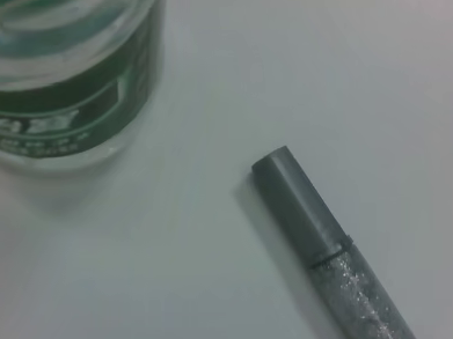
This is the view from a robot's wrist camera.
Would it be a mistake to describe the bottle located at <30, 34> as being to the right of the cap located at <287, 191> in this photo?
yes
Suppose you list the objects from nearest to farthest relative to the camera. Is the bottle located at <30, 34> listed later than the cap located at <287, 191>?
no
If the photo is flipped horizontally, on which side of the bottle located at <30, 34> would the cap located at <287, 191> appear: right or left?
left
